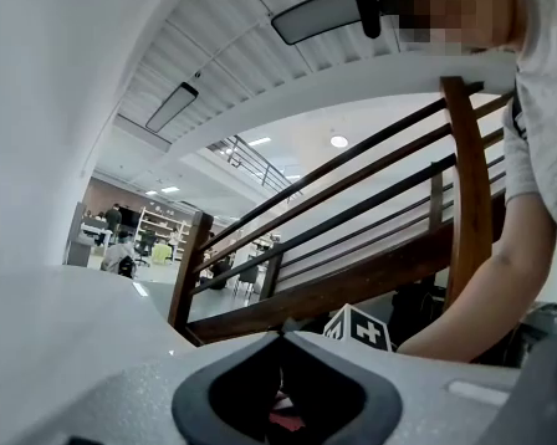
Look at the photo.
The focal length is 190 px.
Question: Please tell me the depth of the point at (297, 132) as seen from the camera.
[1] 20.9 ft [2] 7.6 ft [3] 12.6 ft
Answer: 3

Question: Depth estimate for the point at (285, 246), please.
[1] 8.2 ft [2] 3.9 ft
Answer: 2

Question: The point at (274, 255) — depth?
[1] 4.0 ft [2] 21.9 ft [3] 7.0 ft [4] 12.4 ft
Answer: 1

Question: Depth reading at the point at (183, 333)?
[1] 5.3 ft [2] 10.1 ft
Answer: 1

